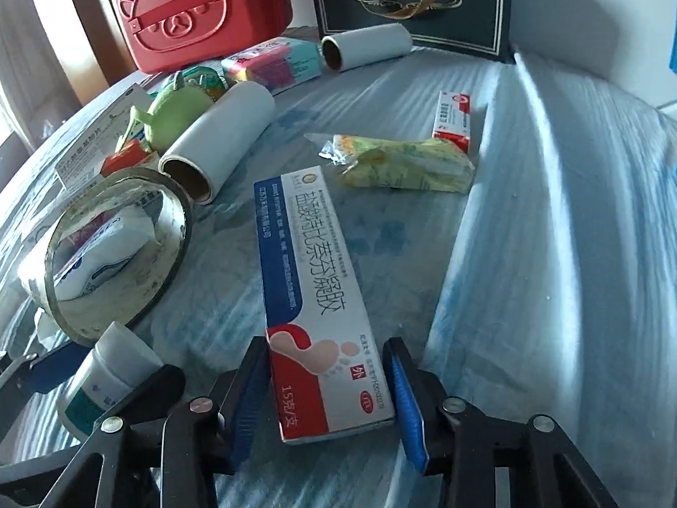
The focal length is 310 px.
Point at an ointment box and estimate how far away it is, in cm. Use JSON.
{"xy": [320, 304], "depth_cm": 11.9}
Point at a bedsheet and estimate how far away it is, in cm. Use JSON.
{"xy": [562, 223], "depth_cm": 12.8}
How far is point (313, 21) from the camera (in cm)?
46.8
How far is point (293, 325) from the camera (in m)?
0.114
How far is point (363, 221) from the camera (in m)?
0.168
